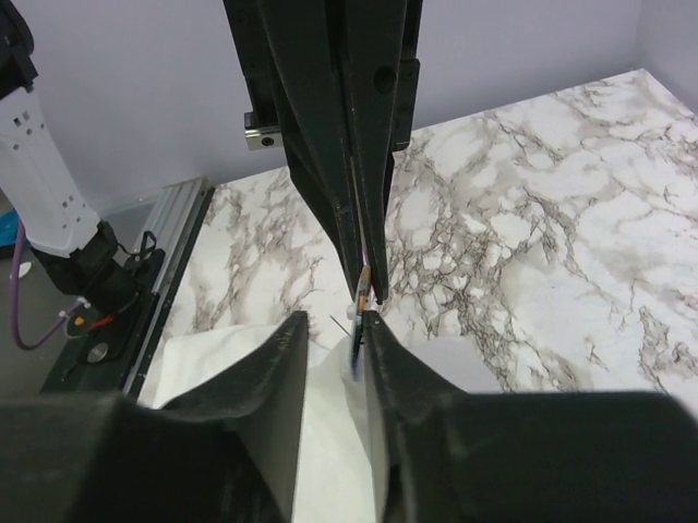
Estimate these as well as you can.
### Going by depth from the camera, is the surface at x=405, y=405 the nearer one relative to the brooch at x=361, y=296? Return JSON.
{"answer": true}

### If I'm looking through this camera, how far away is the surface at x=202, y=240, in millimetres? Return JSON.
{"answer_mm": 674}

### the depth at the surface at x=546, y=70, in millimetres? Return JSON.
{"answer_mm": 658}

